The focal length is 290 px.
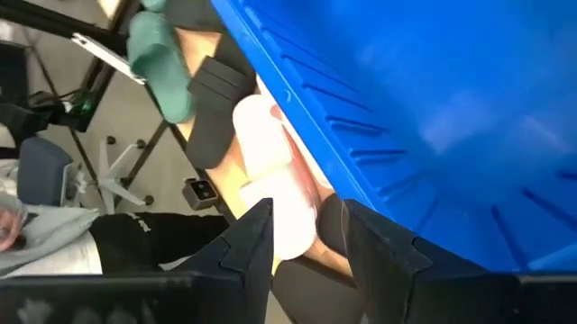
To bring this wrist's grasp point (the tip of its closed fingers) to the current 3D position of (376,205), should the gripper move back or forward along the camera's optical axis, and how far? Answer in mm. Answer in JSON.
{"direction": "forward", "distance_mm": 77}

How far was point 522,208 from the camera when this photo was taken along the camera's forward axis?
26.0 cm

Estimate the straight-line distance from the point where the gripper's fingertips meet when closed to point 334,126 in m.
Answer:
0.114

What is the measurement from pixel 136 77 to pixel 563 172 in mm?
723

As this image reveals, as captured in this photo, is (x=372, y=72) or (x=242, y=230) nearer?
(x=242, y=230)

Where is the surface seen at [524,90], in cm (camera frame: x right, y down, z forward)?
(23.7, -6.9, 29.0)

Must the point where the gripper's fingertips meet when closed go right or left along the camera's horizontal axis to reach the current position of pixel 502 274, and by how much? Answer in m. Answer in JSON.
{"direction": "right", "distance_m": 0.019}

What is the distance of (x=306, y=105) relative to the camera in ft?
0.693

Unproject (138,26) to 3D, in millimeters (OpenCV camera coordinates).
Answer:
(-293, -264, 576)

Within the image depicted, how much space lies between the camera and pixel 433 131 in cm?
33.3

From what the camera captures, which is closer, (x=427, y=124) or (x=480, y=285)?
(x=480, y=285)

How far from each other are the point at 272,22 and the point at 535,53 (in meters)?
0.259

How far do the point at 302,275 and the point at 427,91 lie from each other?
11.56 inches

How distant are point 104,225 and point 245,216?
70.0 cm

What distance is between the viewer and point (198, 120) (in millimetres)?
520

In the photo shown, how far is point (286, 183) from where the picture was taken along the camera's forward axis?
1.378 feet

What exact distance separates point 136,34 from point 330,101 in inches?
19.79

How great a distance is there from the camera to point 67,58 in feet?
8.925

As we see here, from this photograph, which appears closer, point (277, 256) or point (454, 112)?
point (454, 112)

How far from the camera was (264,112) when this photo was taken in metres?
0.435

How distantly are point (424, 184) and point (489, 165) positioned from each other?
7.2 cm

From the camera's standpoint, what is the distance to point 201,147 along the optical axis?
20.56 inches

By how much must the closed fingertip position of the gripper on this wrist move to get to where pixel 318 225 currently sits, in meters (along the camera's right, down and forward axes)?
(0.032, 0.070, 0.290)

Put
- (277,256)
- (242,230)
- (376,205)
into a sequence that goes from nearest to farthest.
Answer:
(242,230), (376,205), (277,256)

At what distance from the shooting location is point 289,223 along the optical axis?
1.406 feet

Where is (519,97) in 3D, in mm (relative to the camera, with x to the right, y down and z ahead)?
(233, -63, 292)

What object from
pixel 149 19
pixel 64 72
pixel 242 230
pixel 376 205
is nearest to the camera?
pixel 242 230
